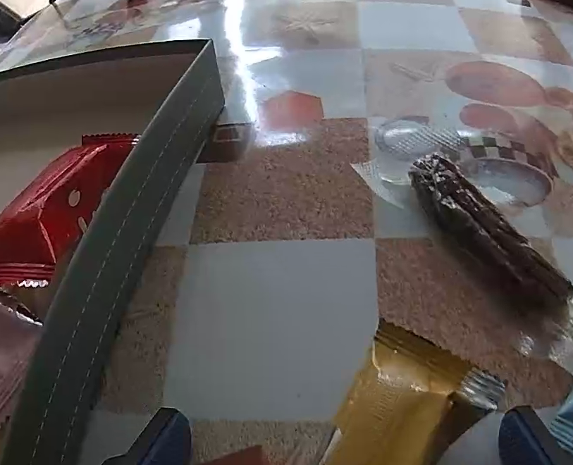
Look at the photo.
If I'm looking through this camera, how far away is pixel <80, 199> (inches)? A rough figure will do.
~6 inches
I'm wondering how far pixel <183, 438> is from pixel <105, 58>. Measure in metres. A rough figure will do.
~0.18 metres
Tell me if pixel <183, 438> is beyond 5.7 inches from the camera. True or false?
false
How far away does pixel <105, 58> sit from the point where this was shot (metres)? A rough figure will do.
~0.19 metres
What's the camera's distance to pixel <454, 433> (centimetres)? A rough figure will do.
~9 centimetres
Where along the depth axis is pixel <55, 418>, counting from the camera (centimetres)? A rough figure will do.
~10 centimetres
